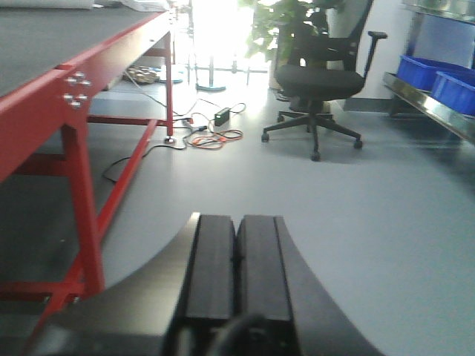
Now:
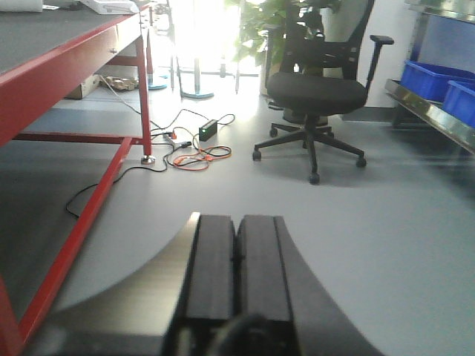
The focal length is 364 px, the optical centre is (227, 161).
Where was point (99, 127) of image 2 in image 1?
[124, 113]
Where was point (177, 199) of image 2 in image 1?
[194, 174]
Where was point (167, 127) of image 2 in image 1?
[185, 114]
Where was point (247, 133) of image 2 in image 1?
[257, 120]
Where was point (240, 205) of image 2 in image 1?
[250, 180]
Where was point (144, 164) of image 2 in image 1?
[167, 143]
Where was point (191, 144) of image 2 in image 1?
[207, 128]
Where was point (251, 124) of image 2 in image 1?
[260, 112]
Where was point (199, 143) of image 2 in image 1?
[214, 127]
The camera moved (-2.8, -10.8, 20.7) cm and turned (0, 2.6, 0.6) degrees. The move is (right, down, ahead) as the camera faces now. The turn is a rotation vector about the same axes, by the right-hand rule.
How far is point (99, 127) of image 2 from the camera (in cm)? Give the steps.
In image 1: (124, 113)
Lens distortion: small
Corrected for the turn = (124, 113) rotated by (0, -2.6, -0.6) degrees = (105, 114)
Disparity in y = 114 - 127 = -13 px
Pixels from centre = 114 - 161 = -47 px
Depth = (focal length * move down - pixels from centre * move ahead) / disparity = (364 * (-10.8) - (-47) * 20.7) / (-13) = (-3931.2 - (-972.9)) / (-13) = -2958.3 / (-13) = 227.6 cm
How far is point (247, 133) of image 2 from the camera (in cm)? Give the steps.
In image 1: (257, 120)
Lens distortion: small
Corrected for the turn = (257, 120) rotated by (0, -2.6, -0.6) degrees = (240, 120)
Disparity in y = 120 - 133 = -13 px
Pixels from centre = 120 - 161 = -41 px
Depth = (focal length * move down - pixels from centre * move ahead) / disparity = (364 * (-10.8) - (-41) * 20.7) / (-13) = (-3931.2 - (-848.7)) / (-13) = -3082.5 / (-13) = 237.1 cm
